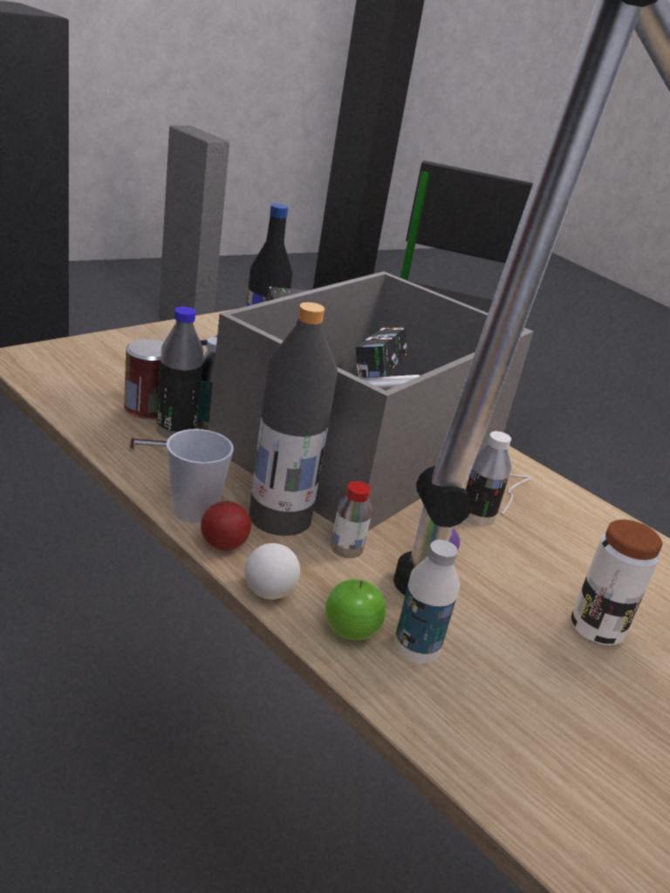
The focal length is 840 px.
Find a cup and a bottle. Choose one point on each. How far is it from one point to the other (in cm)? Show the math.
Cup: at (196, 477), depth ≈ 107.7 cm
Bottle: at (488, 480), depth ≈ 119.1 cm
Gap in the image plane ≈ 39.5 cm
Depth gap = 119.1 - 107.7 = 11.4 cm
Total distance = √(gap in the image plane² + depth gap²) = √(39.5² + 11.4²) = 41.1 cm
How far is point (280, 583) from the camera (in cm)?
98.1
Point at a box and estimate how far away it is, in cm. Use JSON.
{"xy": [381, 352], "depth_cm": 120.3}
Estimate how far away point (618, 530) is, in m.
0.992
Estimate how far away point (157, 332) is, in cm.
164.1
